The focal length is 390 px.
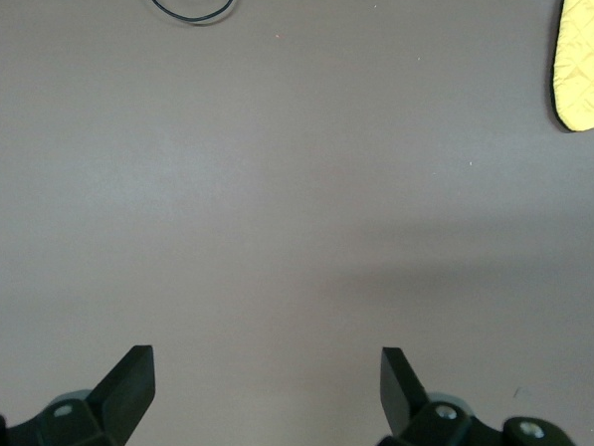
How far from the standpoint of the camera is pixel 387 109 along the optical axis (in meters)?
0.594

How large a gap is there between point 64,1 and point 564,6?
2.465 feet

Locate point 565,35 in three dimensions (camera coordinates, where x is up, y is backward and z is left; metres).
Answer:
(0.278, -0.573, -0.398)

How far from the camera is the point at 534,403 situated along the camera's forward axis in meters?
0.621

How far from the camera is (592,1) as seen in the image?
22.34 inches

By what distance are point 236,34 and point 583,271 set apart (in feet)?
2.153

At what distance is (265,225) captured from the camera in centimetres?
60.1

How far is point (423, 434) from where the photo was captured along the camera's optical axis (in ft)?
0.314

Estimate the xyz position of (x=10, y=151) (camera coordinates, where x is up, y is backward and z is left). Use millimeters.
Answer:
(112, -592, 449)

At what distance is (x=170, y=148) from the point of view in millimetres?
594

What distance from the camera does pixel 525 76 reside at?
59.4 cm

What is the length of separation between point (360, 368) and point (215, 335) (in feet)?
0.780

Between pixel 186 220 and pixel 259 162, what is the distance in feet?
0.475

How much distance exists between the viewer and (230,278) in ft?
1.987

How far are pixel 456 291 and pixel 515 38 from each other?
1.308ft

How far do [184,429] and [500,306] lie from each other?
0.547 meters

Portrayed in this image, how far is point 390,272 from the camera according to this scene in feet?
1.990

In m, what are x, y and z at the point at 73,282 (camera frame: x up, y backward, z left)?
(-0.094, -0.605, 0.357)
